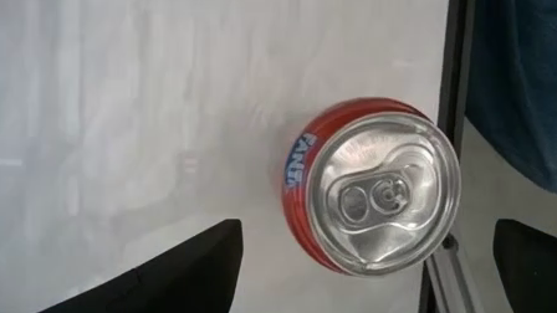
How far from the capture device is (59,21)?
9.29 inches

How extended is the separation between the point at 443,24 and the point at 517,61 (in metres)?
0.146

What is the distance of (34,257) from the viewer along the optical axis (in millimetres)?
244

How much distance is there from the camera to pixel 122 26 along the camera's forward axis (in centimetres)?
23.9

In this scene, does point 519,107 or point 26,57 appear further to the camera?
point 519,107

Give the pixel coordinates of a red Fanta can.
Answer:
(374,200)

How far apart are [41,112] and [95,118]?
0.027 meters

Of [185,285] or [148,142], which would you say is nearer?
[185,285]

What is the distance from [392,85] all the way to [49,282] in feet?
0.773

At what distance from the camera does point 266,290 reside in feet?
0.839

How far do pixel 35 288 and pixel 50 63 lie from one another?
12.7cm

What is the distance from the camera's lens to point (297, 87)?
24.9 cm

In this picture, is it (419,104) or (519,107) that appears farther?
(519,107)

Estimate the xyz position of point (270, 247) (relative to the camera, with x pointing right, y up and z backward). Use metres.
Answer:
(-0.004, -0.058, -0.255)

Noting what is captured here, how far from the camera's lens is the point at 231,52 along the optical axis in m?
0.244

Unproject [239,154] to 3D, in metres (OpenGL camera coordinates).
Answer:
(-0.023, 0.001, -0.250)

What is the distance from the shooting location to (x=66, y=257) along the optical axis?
246 mm

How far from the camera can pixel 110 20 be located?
238 mm
